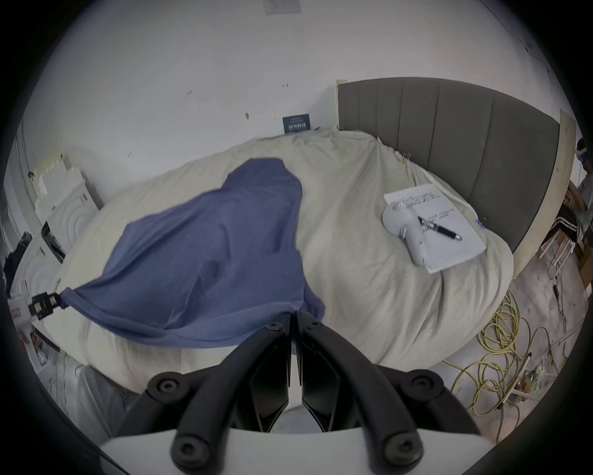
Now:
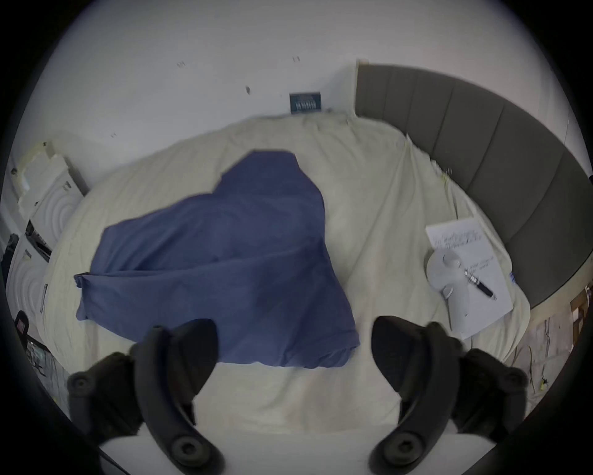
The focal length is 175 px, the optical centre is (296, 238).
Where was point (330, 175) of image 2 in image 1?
[308, 171]
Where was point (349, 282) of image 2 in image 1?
[316, 229]
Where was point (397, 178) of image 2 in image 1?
[361, 167]
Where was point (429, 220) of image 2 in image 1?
[388, 190]
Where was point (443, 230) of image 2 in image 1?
[400, 195]
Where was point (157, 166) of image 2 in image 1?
[173, 179]
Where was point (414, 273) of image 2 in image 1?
[372, 223]
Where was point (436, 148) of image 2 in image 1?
[399, 140]
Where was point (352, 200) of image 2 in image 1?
[323, 183]
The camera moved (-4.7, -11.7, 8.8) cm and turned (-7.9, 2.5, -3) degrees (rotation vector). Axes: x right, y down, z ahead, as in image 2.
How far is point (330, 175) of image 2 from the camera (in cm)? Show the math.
Same point in image 1: (308, 171)
Lens distortion: small
Corrected for the turn = (308, 171) rotated by (7.9, -2.5, 3) degrees = (305, 142)
Parallax in y = 142 - 175 = -33 px
Pixels from centre = 142 - 238 = -96 px
Depth = (focal length * move down - pixels from centre * move ahead) / parallax = (175 * (-11.7) - (-96) * 8.8) / (-33) = (-2047.5 - (-844.8)) / (-33) = -1202.7 / (-33) = 36.4 cm
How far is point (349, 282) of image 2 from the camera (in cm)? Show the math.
Same point in image 1: (316, 229)
Lens distortion: small
Corrected for the turn = (316, 229) rotated by (7.9, -2.5, 3) degrees = (310, 205)
Parallax in y = 205 - 282 = -77 px
Pixels from centre = 205 - 238 = -33 px
Depth = (focal length * move down - pixels from centre * move ahead) / parallax = (175 * (-11.7) - (-33) * 8.8) / (-77) = (-2047.5 - (-290.4)) / (-77) = -1757.1 / (-77) = 22.8 cm
